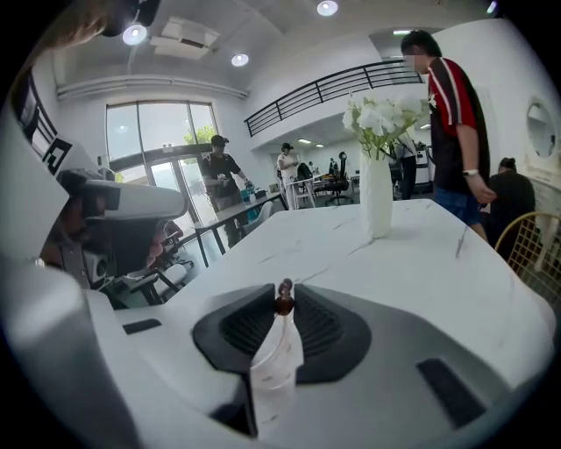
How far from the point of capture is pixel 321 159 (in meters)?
7.369

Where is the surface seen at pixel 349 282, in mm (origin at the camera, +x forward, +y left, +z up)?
(193, -106, -100)

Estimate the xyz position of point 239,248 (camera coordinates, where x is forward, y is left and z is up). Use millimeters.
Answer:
(418, 147, -89)

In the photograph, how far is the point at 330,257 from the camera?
26.9cm

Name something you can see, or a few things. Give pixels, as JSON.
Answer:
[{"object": "spoon", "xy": [284, 303]}, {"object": "clear cup", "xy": [275, 360]}]

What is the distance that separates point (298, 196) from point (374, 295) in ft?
9.318

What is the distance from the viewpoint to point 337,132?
15.928ft

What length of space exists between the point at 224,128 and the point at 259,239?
525.1 centimetres

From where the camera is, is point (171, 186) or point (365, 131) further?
point (171, 186)

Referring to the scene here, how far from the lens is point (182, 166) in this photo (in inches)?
125.15

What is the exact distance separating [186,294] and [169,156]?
14.339 ft

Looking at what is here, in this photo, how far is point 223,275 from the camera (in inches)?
11.71

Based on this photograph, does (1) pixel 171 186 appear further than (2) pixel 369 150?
Yes

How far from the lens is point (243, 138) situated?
180.58 inches

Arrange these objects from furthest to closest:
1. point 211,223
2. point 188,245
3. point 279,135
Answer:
point 279,135 > point 188,245 > point 211,223

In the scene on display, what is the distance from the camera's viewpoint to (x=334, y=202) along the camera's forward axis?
3203mm

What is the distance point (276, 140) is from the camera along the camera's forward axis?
468.1 cm

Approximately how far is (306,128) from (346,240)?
15.842 ft
